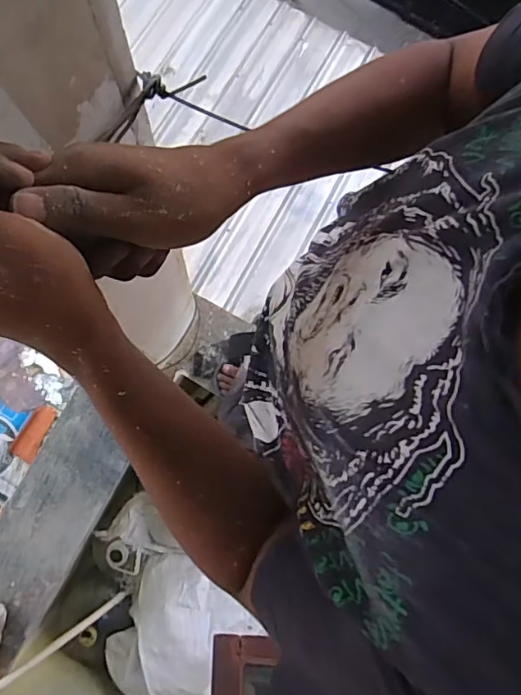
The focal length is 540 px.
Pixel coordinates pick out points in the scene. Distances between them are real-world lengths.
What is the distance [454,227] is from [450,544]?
0.150m

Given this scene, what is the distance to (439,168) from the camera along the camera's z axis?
31.2cm

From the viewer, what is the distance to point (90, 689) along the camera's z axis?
1.826 metres

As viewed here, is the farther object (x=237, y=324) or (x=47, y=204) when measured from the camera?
(x=237, y=324)

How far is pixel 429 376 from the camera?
25.6cm

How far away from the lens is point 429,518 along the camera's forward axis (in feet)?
0.758

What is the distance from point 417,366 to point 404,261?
7.4 centimetres

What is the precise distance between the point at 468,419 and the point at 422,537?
5.1cm

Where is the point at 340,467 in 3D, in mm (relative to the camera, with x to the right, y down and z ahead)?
(39, 59, 279)

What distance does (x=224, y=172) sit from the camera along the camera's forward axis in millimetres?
290

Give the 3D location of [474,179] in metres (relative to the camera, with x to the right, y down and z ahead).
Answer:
(0.108, -0.086, 0.281)

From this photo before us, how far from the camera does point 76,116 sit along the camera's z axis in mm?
351

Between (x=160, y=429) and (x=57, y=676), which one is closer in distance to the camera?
(x=160, y=429)

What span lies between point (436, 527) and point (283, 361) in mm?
207

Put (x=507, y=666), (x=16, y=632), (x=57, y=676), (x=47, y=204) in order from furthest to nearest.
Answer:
(x=57, y=676)
(x=16, y=632)
(x=47, y=204)
(x=507, y=666)

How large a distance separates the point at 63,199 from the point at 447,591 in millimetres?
232

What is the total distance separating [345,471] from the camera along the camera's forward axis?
0.274m

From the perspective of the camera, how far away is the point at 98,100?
365mm

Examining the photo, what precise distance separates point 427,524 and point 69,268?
193mm

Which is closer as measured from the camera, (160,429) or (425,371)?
(425,371)

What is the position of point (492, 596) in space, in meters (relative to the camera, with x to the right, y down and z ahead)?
(0.082, 0.088, 0.208)

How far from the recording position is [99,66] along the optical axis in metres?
0.346

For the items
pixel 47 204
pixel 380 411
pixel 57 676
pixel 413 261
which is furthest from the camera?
pixel 57 676
